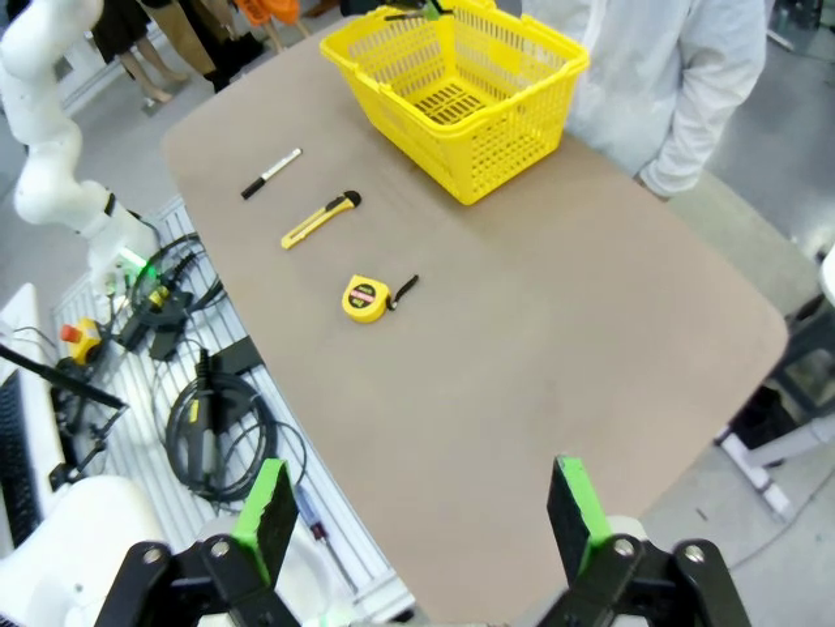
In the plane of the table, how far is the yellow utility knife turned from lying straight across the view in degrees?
33
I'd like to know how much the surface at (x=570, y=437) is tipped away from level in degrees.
0
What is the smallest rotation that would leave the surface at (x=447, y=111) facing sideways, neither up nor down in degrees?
90
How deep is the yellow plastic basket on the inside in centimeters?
18.3
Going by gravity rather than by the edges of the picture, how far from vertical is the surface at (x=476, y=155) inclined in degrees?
9
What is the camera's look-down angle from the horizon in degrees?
61
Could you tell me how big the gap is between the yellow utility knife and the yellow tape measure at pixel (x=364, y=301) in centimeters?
13.1
